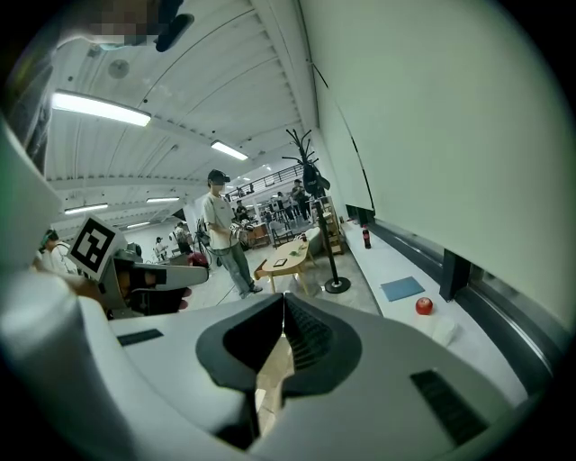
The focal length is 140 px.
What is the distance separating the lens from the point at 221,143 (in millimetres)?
2132

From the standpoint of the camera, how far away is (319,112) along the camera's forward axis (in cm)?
197.6

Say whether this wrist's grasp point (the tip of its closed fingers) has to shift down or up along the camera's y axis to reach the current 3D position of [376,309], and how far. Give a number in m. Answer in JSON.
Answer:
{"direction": "down", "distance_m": 0.630}

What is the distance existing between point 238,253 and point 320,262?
4.275ft

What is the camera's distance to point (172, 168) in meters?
2.63

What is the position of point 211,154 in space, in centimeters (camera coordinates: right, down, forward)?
(-189.4, -181.0, 285.5)

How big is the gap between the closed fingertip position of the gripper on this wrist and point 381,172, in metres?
1.03

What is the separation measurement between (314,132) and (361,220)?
7.200 feet

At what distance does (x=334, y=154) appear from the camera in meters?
2.13

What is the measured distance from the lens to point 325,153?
270.4 centimetres

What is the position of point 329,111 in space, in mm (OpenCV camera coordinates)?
(509, -1439, 1341)

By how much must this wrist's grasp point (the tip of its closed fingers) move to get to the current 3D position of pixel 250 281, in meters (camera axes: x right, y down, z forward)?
(-0.531, 0.705, 1.735)

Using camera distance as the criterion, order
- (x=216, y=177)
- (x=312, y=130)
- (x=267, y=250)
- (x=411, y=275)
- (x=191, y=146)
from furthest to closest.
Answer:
1. (x=267, y=250)
2. (x=312, y=130)
3. (x=191, y=146)
4. (x=216, y=177)
5. (x=411, y=275)

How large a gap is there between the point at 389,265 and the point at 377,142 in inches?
33.38

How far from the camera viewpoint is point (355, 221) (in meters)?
2.43

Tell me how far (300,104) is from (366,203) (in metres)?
1.99

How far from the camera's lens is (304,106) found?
1.89 metres

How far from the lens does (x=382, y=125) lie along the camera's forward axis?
55.1 cm

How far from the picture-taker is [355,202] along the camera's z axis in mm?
1726

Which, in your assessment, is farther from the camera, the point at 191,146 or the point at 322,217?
the point at 191,146

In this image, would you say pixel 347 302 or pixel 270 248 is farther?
pixel 270 248

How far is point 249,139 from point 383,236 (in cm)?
331.2

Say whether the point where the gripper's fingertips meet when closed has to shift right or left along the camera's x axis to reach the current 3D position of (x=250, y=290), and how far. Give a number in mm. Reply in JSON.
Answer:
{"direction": "left", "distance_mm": 525}

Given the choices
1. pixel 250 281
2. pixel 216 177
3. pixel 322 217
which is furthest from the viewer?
pixel 250 281

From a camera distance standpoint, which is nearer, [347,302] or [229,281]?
[347,302]

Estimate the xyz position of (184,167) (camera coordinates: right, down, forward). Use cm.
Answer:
(-265.3, -157.2, 284.7)

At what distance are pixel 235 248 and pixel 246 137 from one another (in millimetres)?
2562
